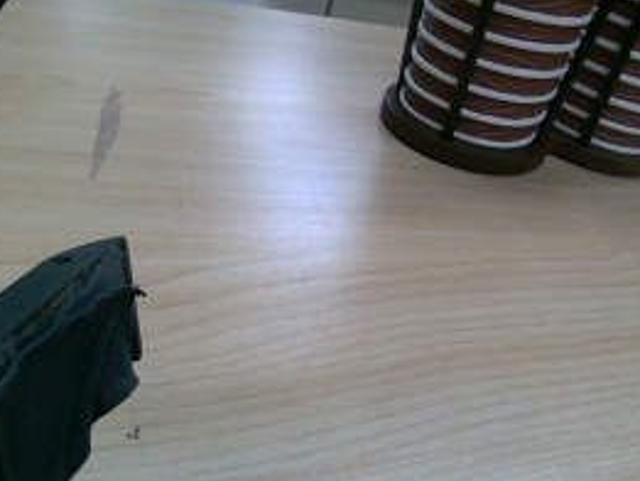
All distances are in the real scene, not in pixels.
From pixel x=82, y=214 to pixel x=256, y=465 it is twelve centimetres.
Pixel x=82, y=214 is at a depth of twenty-one centimetres.
Looking at pixel x=45, y=253 and pixel x=256, y=465, the camera sits closer to pixel x=256, y=465.
Along the camera's viewing axis, pixel x=621, y=442 is seventeen centimetres out.
Looking through the camera, pixel x=18, y=62 is about thirty-one centimetres away.
